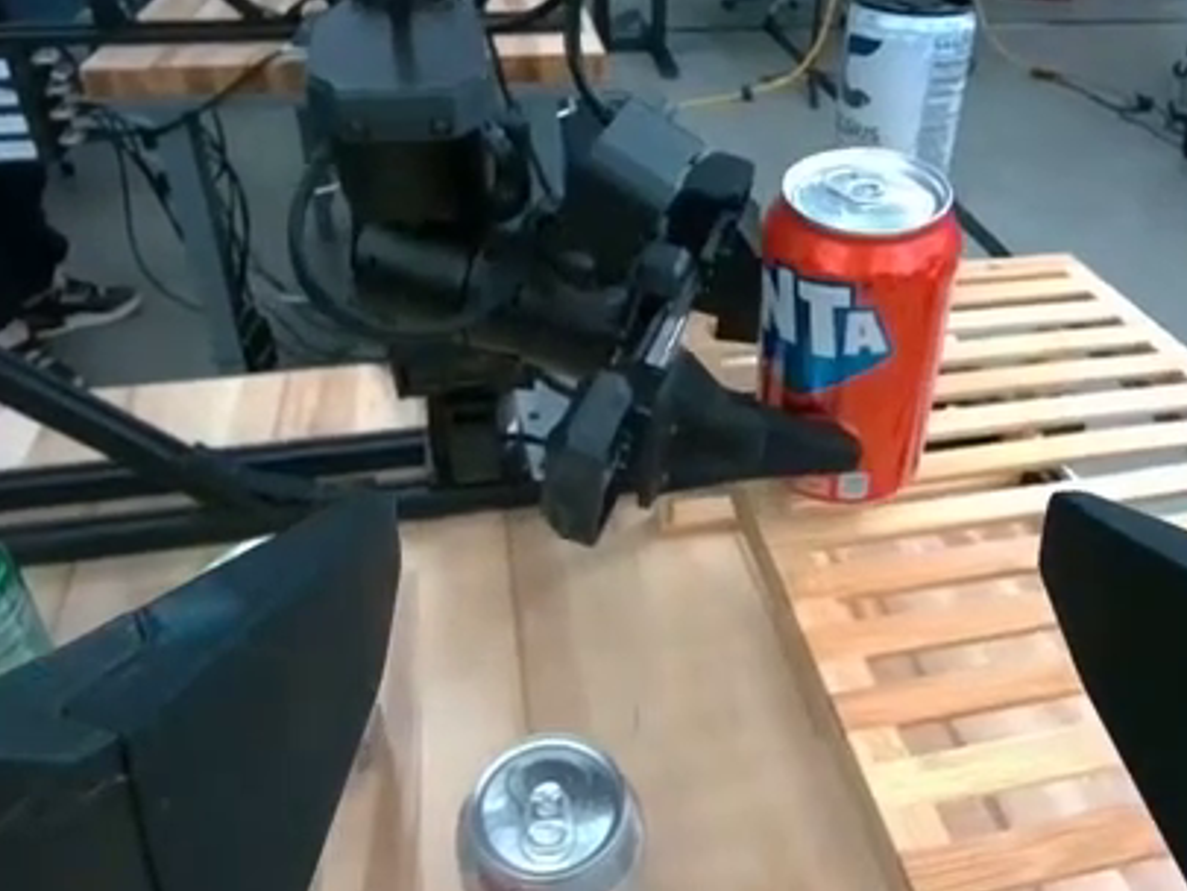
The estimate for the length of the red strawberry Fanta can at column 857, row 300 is 12.9 centimetres.
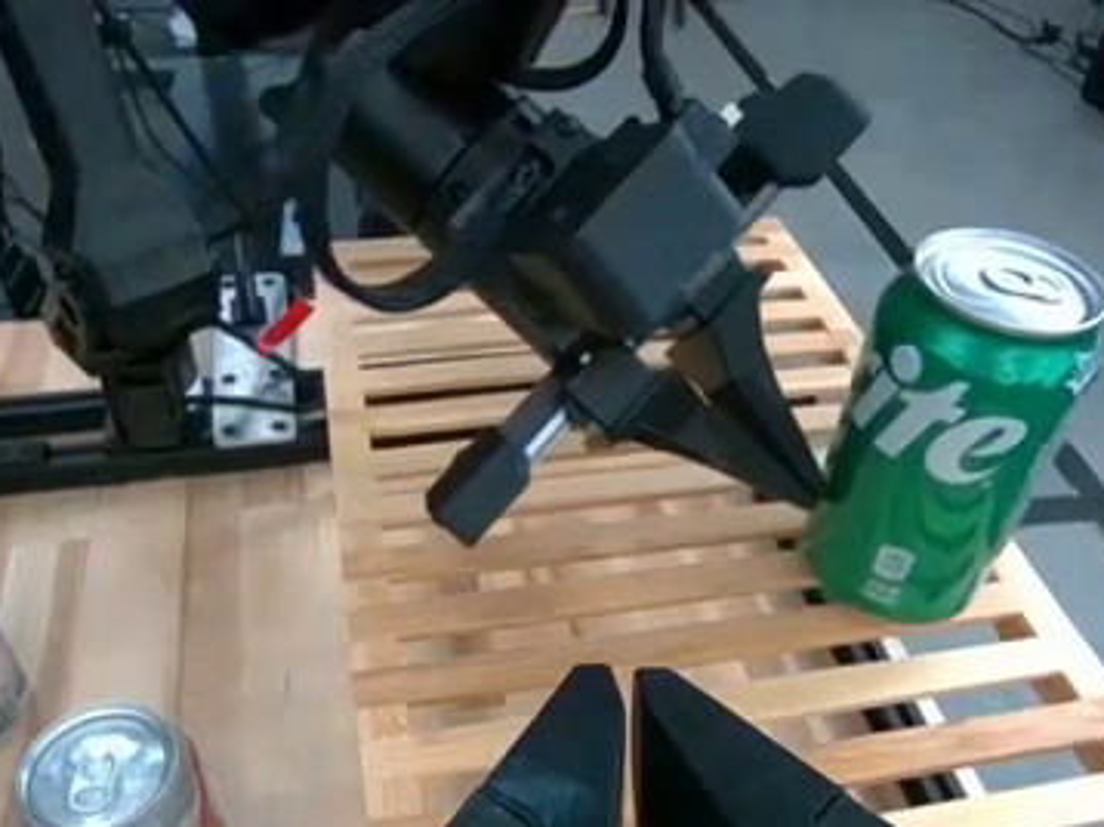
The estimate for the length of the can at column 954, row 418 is 12.9 centimetres.
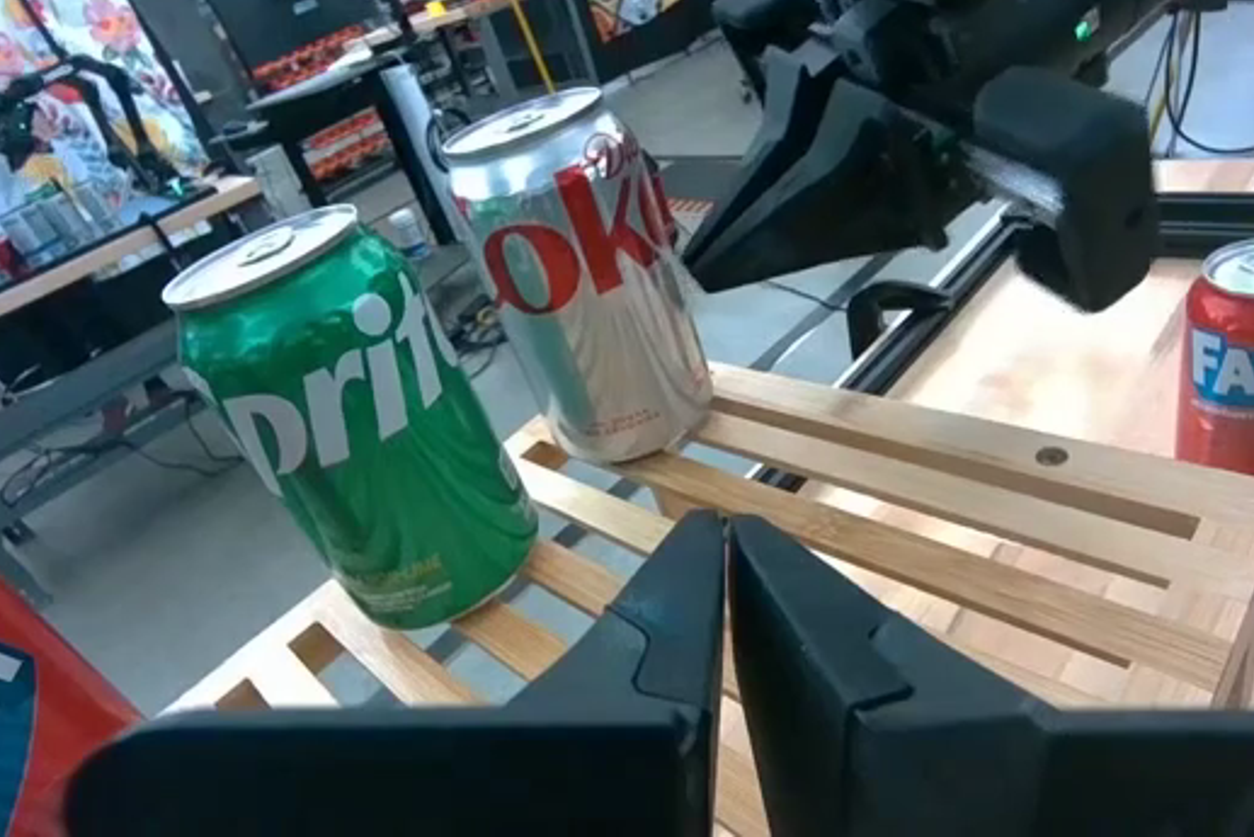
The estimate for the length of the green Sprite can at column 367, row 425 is 12.4 centimetres.
